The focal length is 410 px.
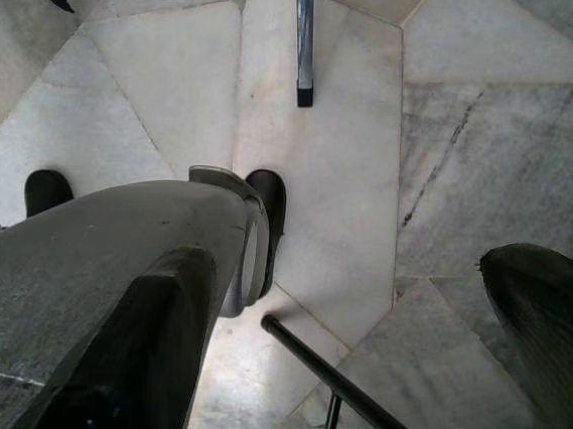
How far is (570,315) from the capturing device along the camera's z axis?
0.219 ft

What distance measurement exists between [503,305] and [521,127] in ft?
1.98

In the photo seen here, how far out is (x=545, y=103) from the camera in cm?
58.8

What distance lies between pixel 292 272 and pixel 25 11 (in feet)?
1.82

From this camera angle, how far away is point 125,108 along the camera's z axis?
24.15 inches

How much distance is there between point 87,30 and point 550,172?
28.28 inches

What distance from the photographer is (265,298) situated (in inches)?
24.98

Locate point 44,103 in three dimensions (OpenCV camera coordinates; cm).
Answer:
(-36.5, -16.8, 62.0)

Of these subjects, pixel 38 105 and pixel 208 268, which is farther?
pixel 38 105

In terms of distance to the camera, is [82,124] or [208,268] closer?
[208,268]

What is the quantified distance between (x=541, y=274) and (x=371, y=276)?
0.56m

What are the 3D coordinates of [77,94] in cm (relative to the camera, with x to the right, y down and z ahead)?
(-31.2, -17.9, 61.0)

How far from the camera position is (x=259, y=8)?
0.59m

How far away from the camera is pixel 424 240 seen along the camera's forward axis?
24.25 inches

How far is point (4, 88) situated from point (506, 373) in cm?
88.7

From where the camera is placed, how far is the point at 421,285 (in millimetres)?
621

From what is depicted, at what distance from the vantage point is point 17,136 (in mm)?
629

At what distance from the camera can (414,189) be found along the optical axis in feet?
2.00

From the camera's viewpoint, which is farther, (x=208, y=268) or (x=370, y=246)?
(x=370, y=246)

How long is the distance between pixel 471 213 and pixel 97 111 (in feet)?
1.92

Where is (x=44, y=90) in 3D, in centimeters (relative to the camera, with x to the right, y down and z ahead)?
(-36.5, -18.8, 62.0)
